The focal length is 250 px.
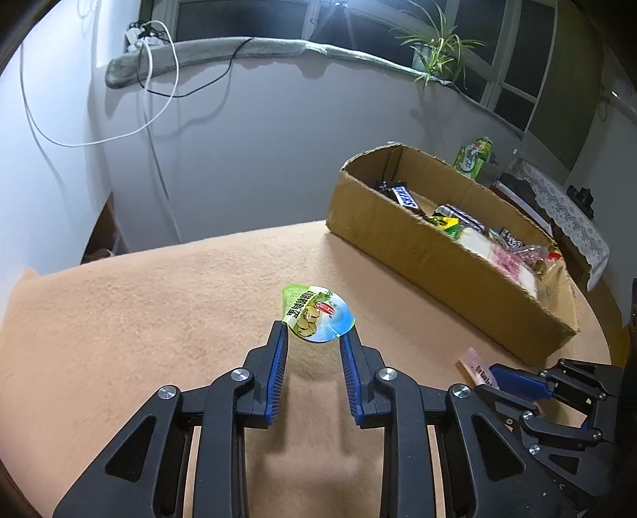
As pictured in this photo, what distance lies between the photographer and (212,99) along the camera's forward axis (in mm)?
395

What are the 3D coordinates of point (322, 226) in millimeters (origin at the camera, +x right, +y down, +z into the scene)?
(8, -36, 228)

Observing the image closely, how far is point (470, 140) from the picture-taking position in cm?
69.3

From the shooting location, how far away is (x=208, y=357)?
129 mm

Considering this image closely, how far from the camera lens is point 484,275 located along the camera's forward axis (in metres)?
0.139

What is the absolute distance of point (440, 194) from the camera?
28.1cm

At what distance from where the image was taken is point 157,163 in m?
0.447

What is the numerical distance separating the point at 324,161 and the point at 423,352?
569 mm

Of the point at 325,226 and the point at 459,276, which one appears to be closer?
the point at 459,276

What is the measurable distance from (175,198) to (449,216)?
58.6 cm

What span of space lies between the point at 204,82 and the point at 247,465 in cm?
57.7

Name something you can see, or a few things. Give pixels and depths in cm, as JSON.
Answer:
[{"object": "round green-lidded cup", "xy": [317, 313], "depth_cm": 11.0}, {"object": "cardboard box", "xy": [438, 259], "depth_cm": 16.0}, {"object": "tan cloth", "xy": [159, 311], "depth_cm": 14.1}]

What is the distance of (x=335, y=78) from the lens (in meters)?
0.444

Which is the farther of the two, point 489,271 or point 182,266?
point 182,266

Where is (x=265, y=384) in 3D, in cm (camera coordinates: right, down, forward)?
(-1.6, 4.0, 7.4)

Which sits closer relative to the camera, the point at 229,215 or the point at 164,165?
the point at 164,165

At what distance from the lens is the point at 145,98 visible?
326mm

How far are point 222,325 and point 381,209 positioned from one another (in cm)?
13.4
